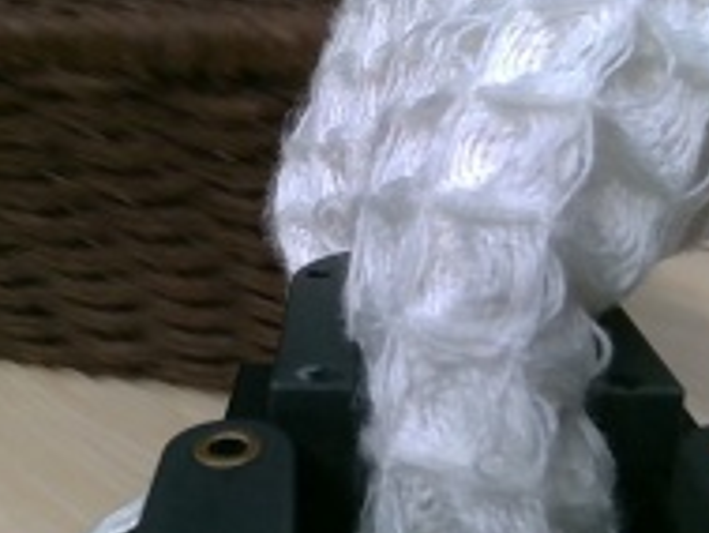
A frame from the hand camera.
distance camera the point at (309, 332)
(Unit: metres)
roughly 0.087 metres
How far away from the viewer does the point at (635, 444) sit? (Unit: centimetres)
roughly 7.7 centimetres
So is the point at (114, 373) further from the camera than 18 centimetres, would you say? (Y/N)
Y
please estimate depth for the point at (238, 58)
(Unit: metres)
roughly 0.146 metres
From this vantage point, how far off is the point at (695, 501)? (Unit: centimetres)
roughly 6.7 centimetres
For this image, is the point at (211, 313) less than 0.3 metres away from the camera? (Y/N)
Y
